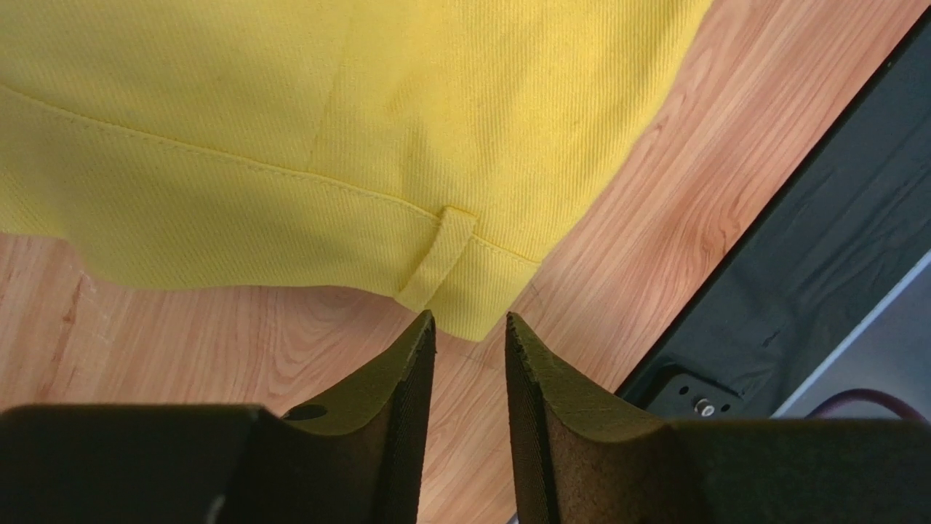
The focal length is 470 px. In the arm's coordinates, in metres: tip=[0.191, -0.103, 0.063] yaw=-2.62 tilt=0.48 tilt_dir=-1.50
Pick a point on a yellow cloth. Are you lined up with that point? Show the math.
Yellow cloth: pixel (366, 144)
Going straight down, the gripper lands at: (452, 284)
Error right in the picture ≈ -0.027 m
Error up in the picture ≈ 0.052 m
Picture right, in the arm's axes = (cos(yaw), sin(yaw)) = (cos(-2.62), sin(-2.62)) = (-0.867, -0.498)
Picture up, in the arm's axes = (-sin(yaw), cos(yaw)) = (0.498, -0.867)
Move = error right × picture right + error up × picture up = -0.027 × (-0.867, -0.498) + 0.052 × (0.498, -0.867) = (0.049, -0.032) m
Goal = tip + move = (0.191, -0.103) + (0.049, -0.032) = (0.240, -0.135) m
Length of the move = √(0.049² + (-0.032)²) = 0.059 m
Lined up (within 0.02 m)? 0.059 ≥ 0.02, so no
